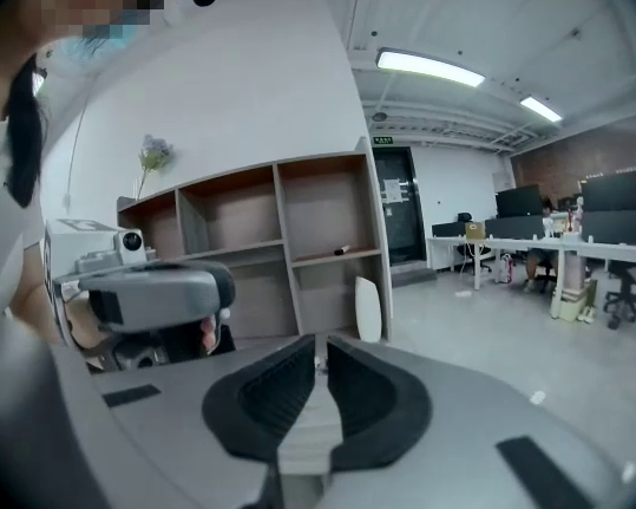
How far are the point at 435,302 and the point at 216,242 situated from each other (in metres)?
2.571

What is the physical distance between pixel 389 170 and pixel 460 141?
1737mm

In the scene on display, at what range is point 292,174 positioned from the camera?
0.520 meters

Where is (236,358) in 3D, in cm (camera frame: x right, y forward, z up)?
(-4.1, 7.8, -5.1)

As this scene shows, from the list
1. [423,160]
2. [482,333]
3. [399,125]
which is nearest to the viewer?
[482,333]

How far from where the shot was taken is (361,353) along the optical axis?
8.5 cm

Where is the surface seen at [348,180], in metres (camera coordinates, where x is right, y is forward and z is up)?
(0.100, 0.560, 0.248)

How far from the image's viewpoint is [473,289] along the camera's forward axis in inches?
83.73

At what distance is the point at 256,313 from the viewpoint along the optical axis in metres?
0.610

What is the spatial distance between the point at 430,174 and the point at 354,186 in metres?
3.570

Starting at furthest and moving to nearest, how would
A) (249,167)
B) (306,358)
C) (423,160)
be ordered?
(423,160), (249,167), (306,358)

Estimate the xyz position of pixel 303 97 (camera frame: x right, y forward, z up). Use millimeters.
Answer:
(-62, 551, 601)

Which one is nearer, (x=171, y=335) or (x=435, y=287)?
(x=171, y=335)

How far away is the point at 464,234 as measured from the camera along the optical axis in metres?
2.229

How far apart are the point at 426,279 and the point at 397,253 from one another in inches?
29.64

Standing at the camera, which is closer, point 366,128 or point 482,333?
point 366,128

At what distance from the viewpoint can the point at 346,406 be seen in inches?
3.37

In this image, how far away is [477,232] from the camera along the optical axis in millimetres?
1927

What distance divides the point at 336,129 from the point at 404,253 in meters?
3.220

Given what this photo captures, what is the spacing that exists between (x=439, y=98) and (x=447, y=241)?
7.388ft

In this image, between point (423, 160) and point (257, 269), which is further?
point (423, 160)

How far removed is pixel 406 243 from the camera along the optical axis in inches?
129.18

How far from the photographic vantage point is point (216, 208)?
22.69 inches
